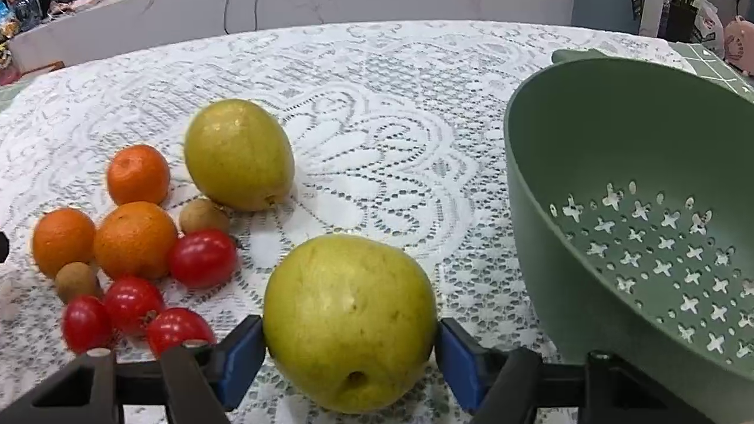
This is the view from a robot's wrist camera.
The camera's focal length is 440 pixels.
the green colander at (652, 131) camera depth	8 inches
the green colander at (652, 131) distance from the yellow-green pear at (350, 322)	8 inches
gripper opening for the yellow-green pear at (350, 322)	2 inches
the yellow-green pear at (350, 322) depth (from camera)	5 inches
